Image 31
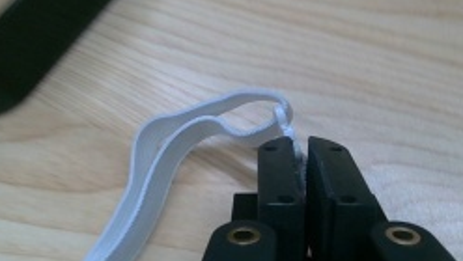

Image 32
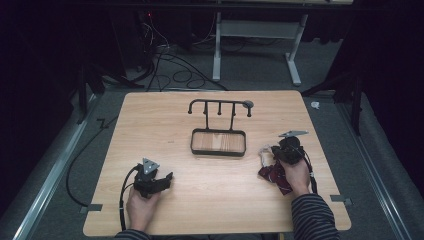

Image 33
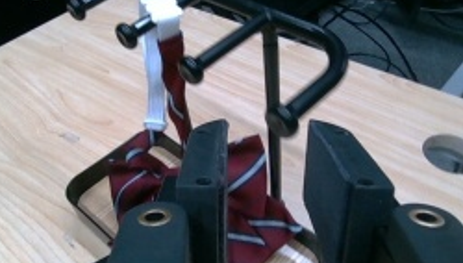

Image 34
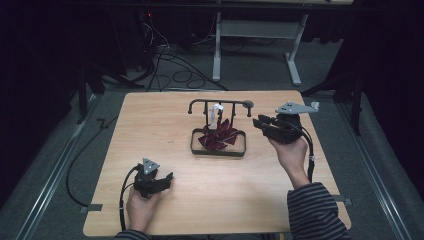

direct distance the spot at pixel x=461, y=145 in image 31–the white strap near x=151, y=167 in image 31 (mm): 99
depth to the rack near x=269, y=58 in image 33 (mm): 201
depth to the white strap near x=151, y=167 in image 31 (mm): 123
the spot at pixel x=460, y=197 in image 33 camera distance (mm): 330
